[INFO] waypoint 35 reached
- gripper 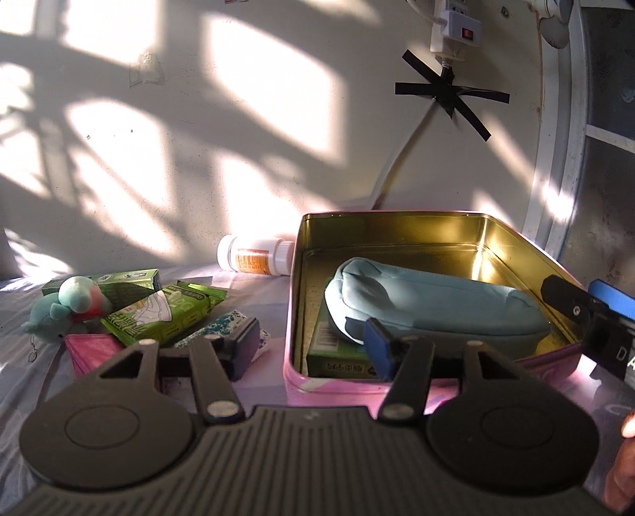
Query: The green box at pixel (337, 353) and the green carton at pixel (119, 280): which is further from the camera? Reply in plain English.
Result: Measured from the camera, the farther of the green box at pixel (337, 353) and the green carton at pixel (119, 280) is the green carton.
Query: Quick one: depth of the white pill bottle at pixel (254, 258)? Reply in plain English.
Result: The estimated depth of the white pill bottle at pixel (254, 258) from the camera is 38.3 cm.
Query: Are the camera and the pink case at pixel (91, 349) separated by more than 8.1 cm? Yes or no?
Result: yes
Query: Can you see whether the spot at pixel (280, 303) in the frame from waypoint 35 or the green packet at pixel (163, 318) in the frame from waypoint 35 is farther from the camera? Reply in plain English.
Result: Seen from the camera, of the spot at pixel (280, 303) in the frame from waypoint 35 and the green packet at pixel (163, 318) in the frame from waypoint 35 the further one is the spot at pixel (280, 303) in the frame from waypoint 35.
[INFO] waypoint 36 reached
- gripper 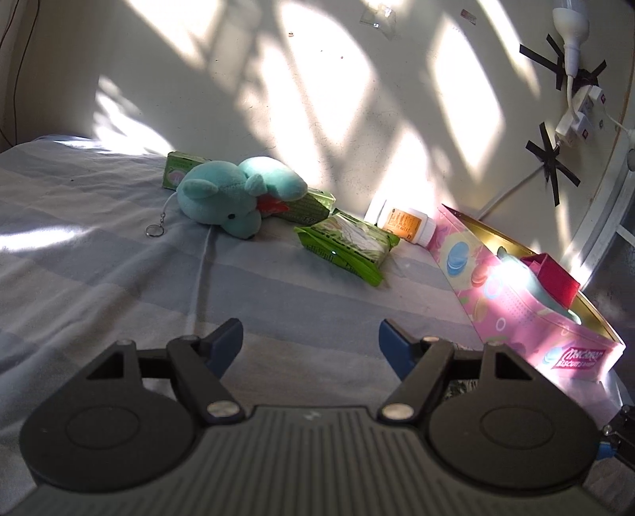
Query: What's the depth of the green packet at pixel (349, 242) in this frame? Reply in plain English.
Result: Judging by eye, the green packet at pixel (349, 242) is 28.0 cm from the camera.
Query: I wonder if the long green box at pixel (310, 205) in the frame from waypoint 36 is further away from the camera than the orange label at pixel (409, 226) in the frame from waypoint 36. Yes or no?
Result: no
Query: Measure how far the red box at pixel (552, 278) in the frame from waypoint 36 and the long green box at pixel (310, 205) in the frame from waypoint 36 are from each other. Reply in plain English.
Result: The 3D distance between the red box at pixel (552, 278) in the frame from waypoint 36 and the long green box at pixel (310, 205) in the frame from waypoint 36 comes to 35.2 cm.
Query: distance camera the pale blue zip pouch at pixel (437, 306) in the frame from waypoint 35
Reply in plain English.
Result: The camera sees the pale blue zip pouch at pixel (437, 306) in the frame from waypoint 35 at a depth of 24.3 cm.
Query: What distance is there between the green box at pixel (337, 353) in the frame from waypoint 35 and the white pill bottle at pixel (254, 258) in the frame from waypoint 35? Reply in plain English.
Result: As the crow flies, the green box at pixel (337, 353) in the frame from waypoint 35 to the white pill bottle at pixel (254, 258) in the frame from waypoint 35 is 19.9 cm.
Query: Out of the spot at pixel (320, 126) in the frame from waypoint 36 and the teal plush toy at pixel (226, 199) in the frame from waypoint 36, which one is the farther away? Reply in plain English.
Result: Of the pair the spot at pixel (320, 126) in the frame from waypoint 36 and the teal plush toy at pixel (226, 199) in the frame from waypoint 36, the one farther out is the spot at pixel (320, 126) in the frame from waypoint 36.
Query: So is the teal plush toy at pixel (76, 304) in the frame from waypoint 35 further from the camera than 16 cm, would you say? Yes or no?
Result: yes
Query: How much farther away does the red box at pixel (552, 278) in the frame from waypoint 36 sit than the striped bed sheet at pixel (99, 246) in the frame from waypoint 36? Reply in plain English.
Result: From the viewpoint, the red box at pixel (552, 278) in the frame from waypoint 36 is farther than the striped bed sheet at pixel (99, 246) in the frame from waypoint 36 by approximately 12.9 cm.
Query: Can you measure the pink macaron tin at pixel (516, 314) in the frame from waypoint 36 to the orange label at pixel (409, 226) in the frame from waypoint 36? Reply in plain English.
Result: The actual distance between the pink macaron tin at pixel (516, 314) in the frame from waypoint 36 and the orange label at pixel (409, 226) in the frame from waypoint 36 is close to 22.2 cm.
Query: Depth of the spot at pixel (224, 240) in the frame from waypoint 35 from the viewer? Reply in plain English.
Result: In camera coordinates, the spot at pixel (224, 240) in the frame from waypoint 35 has a depth of 40.2 cm.
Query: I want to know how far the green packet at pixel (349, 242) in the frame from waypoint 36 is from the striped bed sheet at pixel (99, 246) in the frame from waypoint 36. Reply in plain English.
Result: Taking depth into account, the green packet at pixel (349, 242) in the frame from waypoint 36 and the striped bed sheet at pixel (99, 246) in the frame from waypoint 36 are 21.9 cm apart.
